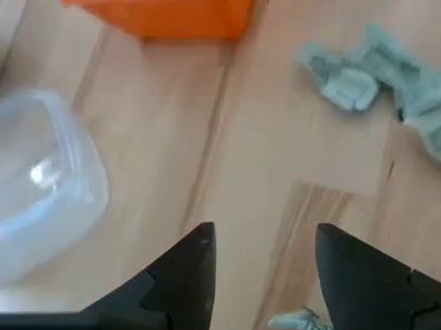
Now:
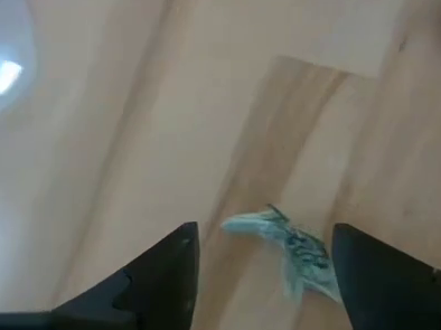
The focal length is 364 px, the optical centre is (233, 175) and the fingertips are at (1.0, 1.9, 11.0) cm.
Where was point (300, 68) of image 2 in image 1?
[315, 191]
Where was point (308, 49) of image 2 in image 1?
[318, 174]
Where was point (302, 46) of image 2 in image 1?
[315, 173]
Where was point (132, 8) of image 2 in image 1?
[181, 143]
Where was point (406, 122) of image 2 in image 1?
[402, 231]
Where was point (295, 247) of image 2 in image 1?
out of view
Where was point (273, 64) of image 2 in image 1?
[294, 186]
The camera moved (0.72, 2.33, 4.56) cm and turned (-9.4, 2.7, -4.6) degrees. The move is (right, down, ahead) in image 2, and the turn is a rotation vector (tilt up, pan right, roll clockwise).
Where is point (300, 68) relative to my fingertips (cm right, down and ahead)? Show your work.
Match in image 1: (315, 191)
Lens distortion: small
Corrected for the turn = (315, 191) rotated by (9.4, -2.7, 4.6) degrees = (298, 137)
Disparity in y = 137 − 68 = 69 px
Pixels from centre = 137 − 175 = -38 px
Depth = (focal length × move down − pixels from centre × move ahead) ÷ disparity = (364 × 2.33 − (-38) × 4.56) ÷ 69 = (848.12 − (-173.28)) ÷ 69 = 1021.4 ÷ 69 = 14.8 cm
Right of the camera = (x − centre x) × depth ÷ focal length = (300 − 233) × 14.8 ÷ 364 = 2.7 cm
Down from the camera = (y − centre y) × depth ÷ focal length = (68 − 175) × 14.8 ÷ 364 = -4.4 cm
From the fingertips = (right, down, depth) − fingertips = (2.7, -4.4, 14.8) − (1.0, 1.9, 11.0) = (1.7, -6.3, 3.8) cm
If I closed now, would that point be between the fingertips? no
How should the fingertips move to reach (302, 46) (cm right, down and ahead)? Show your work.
Match in image 1: (315, 173)
Lens distortion: small
Corrected for the turn = (315, 173) rotated by (9.4, -2.7, 4.6) degrees = (300, 119)
Disparity in y = 119 − 46 = 73 px
Pixels from centre = 119 − 175 = -56 px
Depth = (focal length × move down − pixels from centre × move ahead) ÷ disparity = (364 × 2.33 − (-56) × 4.56) ÷ 73 = (848.12 − (-255.36)) ÷ 73 = 1103.48 ÷ 73 = 15.1 cm
Right of the camera = (x − centre x) × depth ÷ focal length = (302 − 233) × 15.1 ÷ 364 = 2.9 cm
Down from the camera = (y − centre y) × depth ÷ focal length = (46 − 175) × 15.1 ÷ 364 = -5.4 cm
From the fingertips = (right, down, depth) − fingertips = (2.9, -5.4, 15.1) − (1.0, 1.9, 11.0) = (1.9, -7.3, 4.1) cm
If I closed now, would that point be between the fingertips? no
